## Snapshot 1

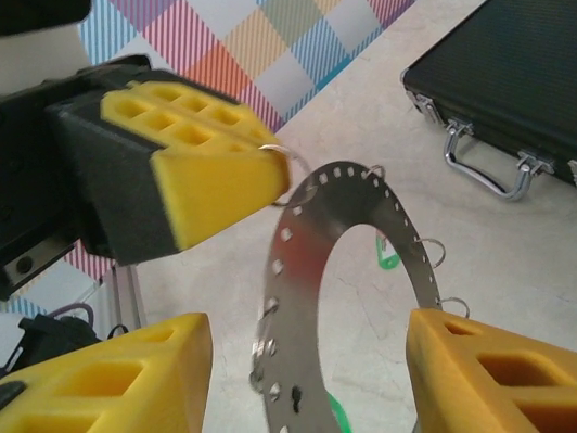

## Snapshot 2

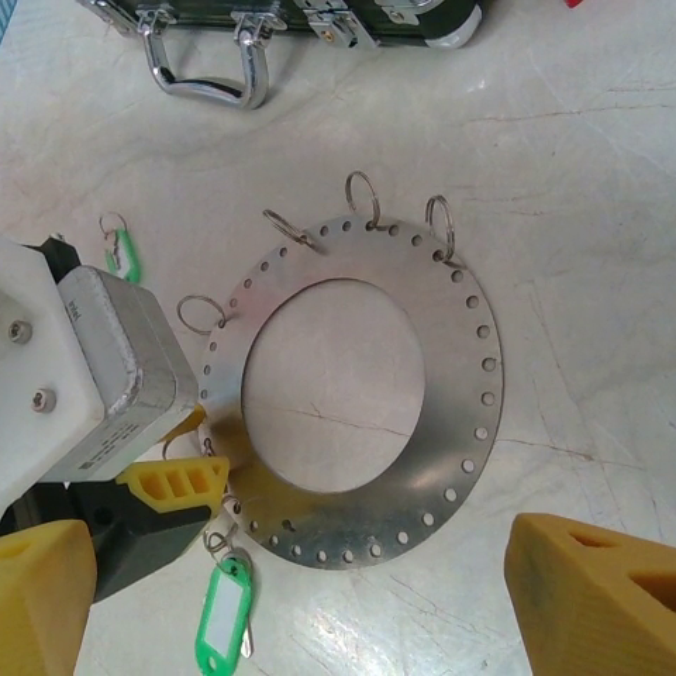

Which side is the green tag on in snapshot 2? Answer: left
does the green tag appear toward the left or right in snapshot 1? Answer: right
